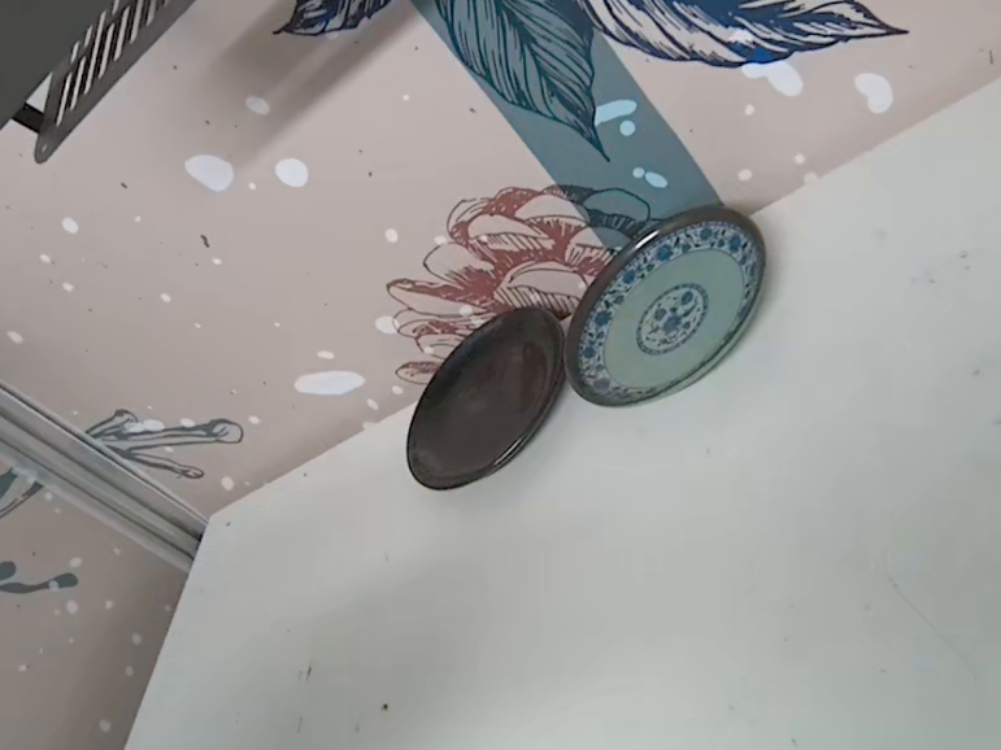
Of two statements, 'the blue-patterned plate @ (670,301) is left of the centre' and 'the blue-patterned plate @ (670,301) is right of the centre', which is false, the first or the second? the first
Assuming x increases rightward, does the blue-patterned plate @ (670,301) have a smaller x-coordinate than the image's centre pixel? no
